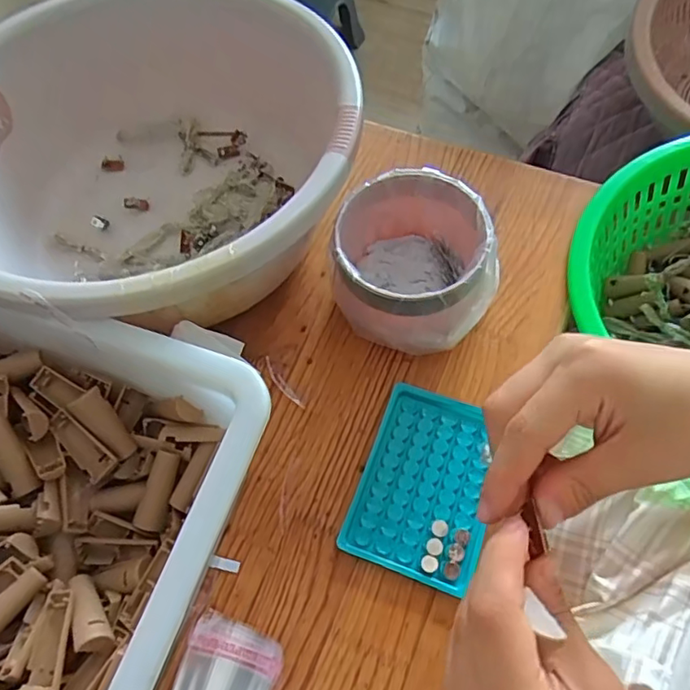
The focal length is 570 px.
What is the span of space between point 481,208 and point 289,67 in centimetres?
22.6

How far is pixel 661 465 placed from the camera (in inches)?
8.50

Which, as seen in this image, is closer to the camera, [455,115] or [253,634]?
[253,634]

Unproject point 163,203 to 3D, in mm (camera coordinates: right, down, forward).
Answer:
(-174, -136, 545)

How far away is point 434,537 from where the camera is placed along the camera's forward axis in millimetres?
395

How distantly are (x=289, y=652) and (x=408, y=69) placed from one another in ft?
4.423

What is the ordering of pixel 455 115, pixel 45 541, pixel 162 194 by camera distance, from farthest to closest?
pixel 455 115 > pixel 162 194 > pixel 45 541

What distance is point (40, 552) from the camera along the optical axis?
0.347 meters

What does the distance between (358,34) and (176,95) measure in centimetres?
96.7

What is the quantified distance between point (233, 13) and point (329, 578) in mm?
460

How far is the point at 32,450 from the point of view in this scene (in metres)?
0.362

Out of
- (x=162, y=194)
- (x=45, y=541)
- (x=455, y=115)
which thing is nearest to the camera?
(x=45, y=541)

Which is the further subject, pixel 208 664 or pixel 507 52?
pixel 507 52

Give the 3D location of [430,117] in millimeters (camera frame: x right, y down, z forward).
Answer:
(167, -442, 1105)

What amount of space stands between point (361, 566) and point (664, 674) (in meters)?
0.197

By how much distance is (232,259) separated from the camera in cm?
35.1

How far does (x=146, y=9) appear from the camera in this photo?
49.2 cm

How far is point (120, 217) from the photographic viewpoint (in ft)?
1.753

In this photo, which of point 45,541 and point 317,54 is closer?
point 45,541

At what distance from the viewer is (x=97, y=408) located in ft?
1.199

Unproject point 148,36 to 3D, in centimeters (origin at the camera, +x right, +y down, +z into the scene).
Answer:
(-17.7, -27.8, 51.1)

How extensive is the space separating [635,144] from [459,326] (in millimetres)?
441

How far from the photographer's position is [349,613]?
1.262 feet
